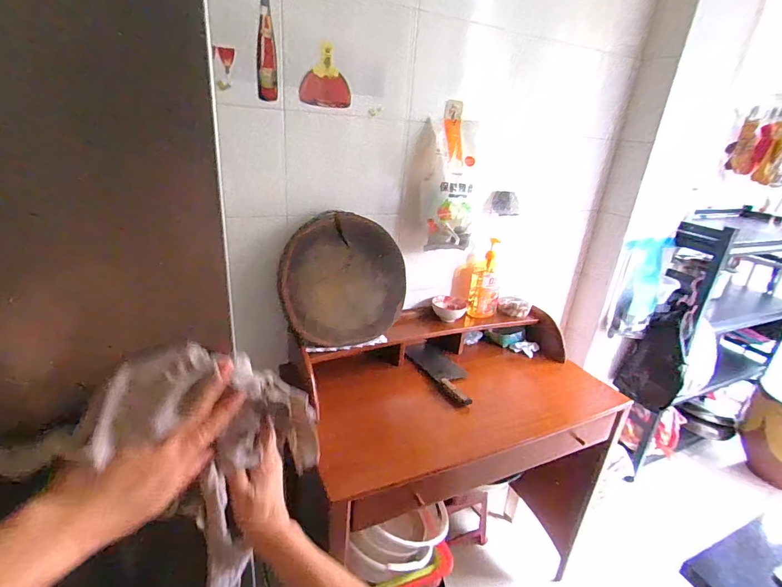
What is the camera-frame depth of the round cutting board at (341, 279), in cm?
105.5
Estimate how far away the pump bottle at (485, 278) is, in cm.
130.9
